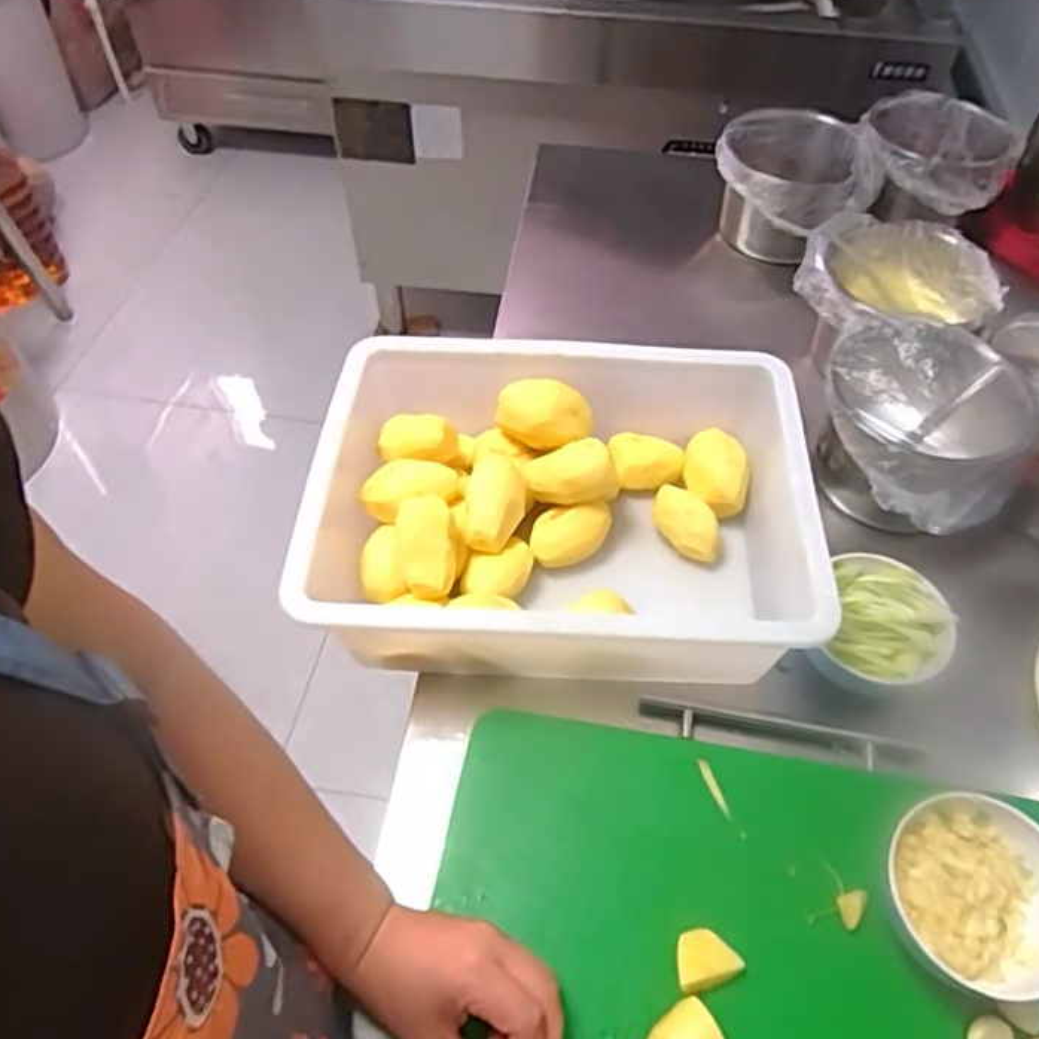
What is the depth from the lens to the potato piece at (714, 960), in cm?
48.4
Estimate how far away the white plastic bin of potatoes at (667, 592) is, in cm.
64.3
